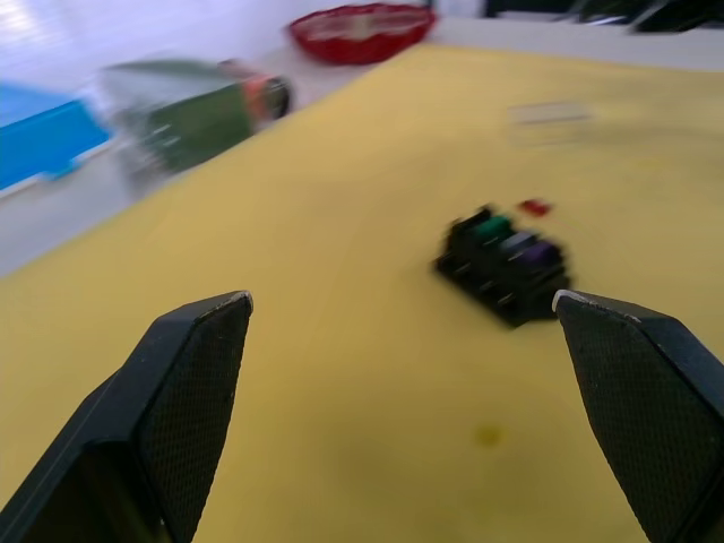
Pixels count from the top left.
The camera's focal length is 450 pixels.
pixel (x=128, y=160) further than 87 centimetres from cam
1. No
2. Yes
1
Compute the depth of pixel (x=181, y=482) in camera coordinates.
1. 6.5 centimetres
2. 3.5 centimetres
1
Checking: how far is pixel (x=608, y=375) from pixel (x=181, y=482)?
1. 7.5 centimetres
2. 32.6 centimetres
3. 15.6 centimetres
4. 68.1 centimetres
1
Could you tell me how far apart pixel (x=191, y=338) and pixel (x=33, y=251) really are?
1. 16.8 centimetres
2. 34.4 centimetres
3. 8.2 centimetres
2
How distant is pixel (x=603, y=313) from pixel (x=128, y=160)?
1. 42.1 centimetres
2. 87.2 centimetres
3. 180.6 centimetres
1
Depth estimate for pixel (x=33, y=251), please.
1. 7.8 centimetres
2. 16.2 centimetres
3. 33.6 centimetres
3
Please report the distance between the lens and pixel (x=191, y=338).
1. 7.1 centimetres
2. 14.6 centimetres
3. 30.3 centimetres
1
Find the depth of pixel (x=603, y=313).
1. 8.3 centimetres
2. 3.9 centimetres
1
